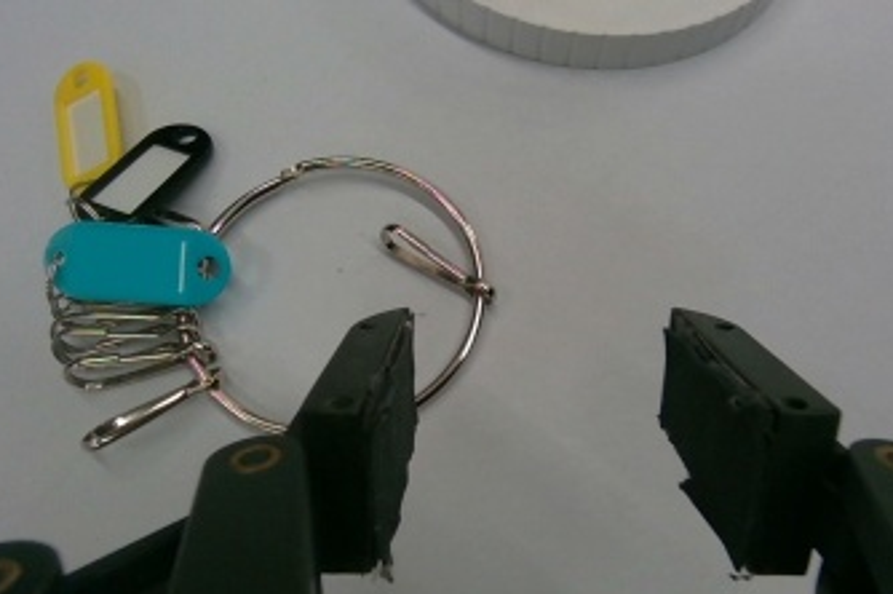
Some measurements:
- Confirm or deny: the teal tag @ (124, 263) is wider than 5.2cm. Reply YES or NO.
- NO
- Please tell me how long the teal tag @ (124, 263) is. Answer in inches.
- I'd guess 1.9in.
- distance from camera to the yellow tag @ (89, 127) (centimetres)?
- Approximately 18.4cm.
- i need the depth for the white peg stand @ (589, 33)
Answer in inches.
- The depth is 7.6in.
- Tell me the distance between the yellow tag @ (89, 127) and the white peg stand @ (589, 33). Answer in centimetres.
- My estimate is 16.5cm.
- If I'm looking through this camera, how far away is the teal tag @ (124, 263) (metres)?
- Roughly 0.160m.
